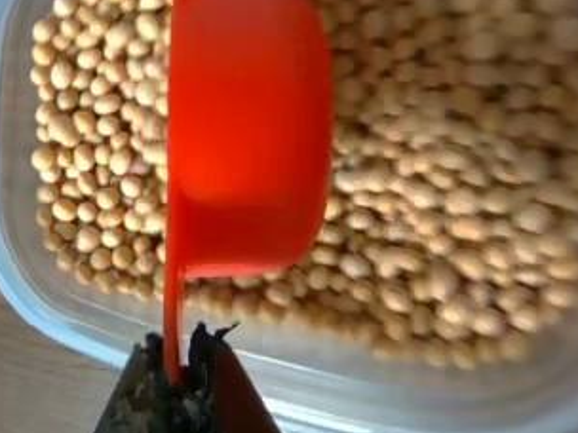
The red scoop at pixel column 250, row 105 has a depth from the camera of 3.9 inches.
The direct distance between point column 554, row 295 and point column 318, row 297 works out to 2.0 inches.
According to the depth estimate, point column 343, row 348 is 6.0 inches from the camera.
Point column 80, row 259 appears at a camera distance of 6.7 inches.
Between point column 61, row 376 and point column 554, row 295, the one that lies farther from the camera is point column 61, row 376.
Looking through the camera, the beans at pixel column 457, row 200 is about 5.8 inches away.
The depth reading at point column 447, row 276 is 5.8 inches.
